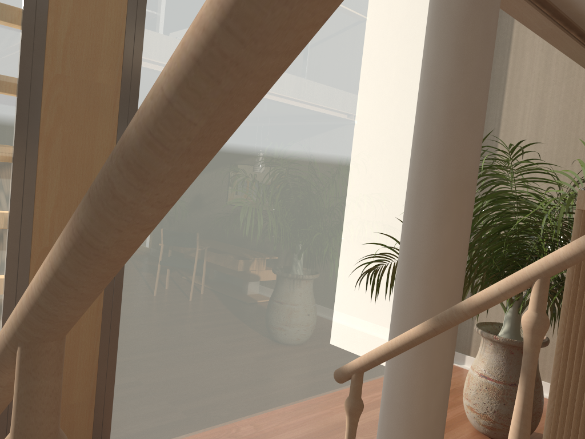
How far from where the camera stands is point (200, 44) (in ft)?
0.62

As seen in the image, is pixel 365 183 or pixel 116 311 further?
pixel 365 183

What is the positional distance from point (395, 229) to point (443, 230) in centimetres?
287

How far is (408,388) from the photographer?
1.49 meters

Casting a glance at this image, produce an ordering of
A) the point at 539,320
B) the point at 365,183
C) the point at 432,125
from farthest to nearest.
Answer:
the point at 365,183
the point at 432,125
the point at 539,320

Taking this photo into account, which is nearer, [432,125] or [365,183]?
[432,125]

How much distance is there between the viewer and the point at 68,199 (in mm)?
2415

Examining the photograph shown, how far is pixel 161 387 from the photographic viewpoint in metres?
2.91

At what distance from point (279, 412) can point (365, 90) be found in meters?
2.42

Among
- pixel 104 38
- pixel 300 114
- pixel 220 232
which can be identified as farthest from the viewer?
pixel 300 114

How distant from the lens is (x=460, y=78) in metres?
1.42

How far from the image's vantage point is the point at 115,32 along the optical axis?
2.47 metres

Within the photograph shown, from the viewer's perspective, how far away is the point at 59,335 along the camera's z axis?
350mm

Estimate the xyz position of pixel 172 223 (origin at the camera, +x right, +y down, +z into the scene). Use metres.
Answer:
(-0.67, 0.02, 2.83)

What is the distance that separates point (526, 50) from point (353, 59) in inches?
75.8

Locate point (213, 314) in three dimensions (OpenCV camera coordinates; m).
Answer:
(-0.48, 0.58, 3.10)

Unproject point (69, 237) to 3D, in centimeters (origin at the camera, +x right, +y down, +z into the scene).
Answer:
(-12, 1, 28)

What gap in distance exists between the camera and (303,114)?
341 centimetres

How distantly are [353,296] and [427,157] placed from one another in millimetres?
2672

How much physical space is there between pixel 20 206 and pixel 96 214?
2313 millimetres

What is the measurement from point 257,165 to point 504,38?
3.00 meters

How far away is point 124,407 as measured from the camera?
2.77m

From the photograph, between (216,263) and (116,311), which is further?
(216,263)
